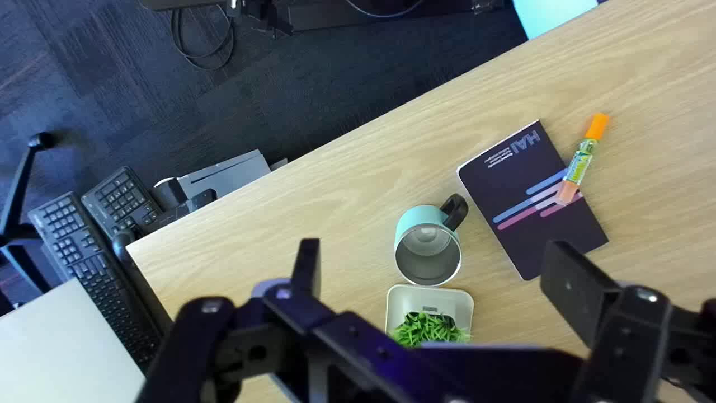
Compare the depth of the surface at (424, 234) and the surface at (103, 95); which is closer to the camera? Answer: surface at (424, 234)
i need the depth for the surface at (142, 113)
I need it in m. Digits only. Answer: 1.468
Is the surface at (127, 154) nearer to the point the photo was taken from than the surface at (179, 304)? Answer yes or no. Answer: no
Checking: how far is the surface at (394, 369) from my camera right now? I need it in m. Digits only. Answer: 0.080
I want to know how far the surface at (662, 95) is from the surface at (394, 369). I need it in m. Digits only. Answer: 0.650
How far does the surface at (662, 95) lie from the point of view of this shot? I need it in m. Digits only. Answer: 0.557
